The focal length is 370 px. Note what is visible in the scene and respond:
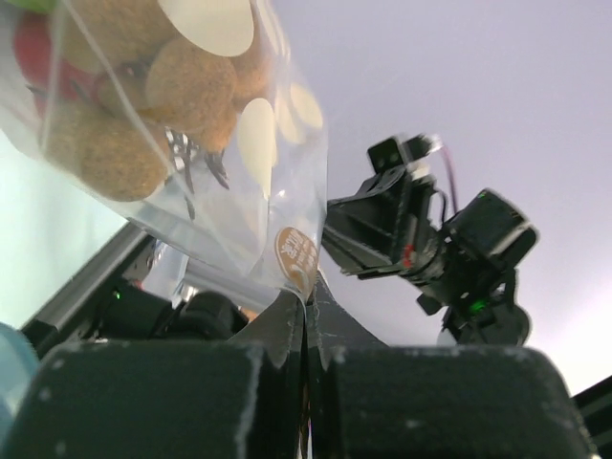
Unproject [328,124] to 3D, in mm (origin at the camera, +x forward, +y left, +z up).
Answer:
(572, -38, 158)

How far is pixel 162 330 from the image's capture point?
38.6cm

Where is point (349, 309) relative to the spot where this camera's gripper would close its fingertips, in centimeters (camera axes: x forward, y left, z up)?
(65.8, -10.1, -15.9)

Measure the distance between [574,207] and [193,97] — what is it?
655 mm

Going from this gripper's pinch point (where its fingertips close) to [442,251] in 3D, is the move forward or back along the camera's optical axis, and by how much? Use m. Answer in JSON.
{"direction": "forward", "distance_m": 0.192}

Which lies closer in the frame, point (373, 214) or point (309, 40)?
point (373, 214)

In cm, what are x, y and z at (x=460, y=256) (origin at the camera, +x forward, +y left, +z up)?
(36.0, -15.3, -2.8)

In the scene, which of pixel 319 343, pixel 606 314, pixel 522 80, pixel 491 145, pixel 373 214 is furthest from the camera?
pixel 606 314

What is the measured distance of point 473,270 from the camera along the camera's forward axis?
1.197 ft

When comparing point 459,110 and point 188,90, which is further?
point 459,110

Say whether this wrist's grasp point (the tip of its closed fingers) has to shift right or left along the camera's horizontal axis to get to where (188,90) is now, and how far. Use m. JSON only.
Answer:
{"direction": "left", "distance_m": 0.032}

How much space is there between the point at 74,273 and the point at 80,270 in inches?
0.59

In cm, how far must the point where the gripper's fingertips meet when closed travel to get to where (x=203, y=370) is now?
11.7

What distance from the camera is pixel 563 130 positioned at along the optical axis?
51.2cm

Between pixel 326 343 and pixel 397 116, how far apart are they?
523 mm

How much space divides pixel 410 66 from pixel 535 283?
1.536ft

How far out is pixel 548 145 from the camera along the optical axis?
1.733 ft

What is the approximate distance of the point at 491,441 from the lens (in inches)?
1.12

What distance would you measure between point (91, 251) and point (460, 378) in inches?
14.66

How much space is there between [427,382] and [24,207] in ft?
0.873

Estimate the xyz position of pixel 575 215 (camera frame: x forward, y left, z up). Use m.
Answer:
(0.585, -0.435, 0.019)

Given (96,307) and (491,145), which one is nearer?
(96,307)

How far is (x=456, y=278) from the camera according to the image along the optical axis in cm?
36.1

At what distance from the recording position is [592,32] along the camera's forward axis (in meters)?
0.442

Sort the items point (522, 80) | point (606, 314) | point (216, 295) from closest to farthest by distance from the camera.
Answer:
point (216, 295) < point (522, 80) < point (606, 314)

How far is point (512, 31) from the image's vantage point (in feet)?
1.497

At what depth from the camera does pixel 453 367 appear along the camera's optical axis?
1.27 inches
